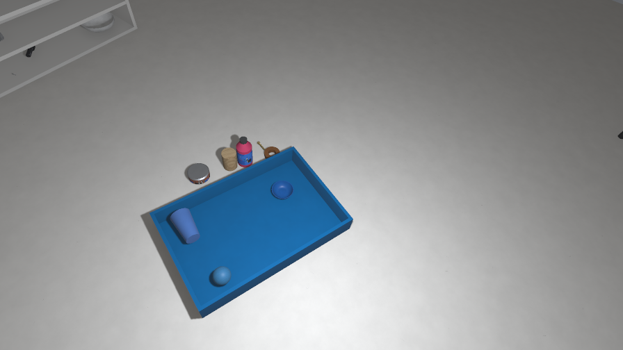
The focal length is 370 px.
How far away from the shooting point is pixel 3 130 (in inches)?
60.25

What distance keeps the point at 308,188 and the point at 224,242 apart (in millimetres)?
389

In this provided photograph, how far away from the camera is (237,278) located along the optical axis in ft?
4.120

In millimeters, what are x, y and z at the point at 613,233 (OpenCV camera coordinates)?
(1229, 239, 1503)

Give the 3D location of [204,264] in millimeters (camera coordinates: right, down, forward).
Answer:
(-368, 308, 1274)

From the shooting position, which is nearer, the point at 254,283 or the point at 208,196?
the point at 254,283

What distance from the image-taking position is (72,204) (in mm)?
1363

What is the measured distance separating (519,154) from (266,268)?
4.217 feet

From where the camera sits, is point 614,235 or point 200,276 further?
point 614,235

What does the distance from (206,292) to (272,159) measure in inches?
21.76

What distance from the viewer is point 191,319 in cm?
117.0

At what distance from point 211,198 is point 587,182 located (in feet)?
5.371

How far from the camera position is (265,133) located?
1648mm

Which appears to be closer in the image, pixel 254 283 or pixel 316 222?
pixel 254 283

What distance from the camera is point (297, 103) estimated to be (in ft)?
5.837

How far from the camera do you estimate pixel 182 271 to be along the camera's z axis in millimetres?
1179

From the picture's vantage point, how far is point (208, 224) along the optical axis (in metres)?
1.362

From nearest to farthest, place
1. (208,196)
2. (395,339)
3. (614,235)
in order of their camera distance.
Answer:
(395,339), (208,196), (614,235)

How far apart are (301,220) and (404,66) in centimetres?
112.5

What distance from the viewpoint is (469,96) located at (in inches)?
75.75

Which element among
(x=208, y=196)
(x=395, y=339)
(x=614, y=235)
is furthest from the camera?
(x=614, y=235)

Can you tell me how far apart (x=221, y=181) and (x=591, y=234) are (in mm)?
1488

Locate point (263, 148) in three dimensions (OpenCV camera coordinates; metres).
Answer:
(-0.204, -0.112, 1.584)
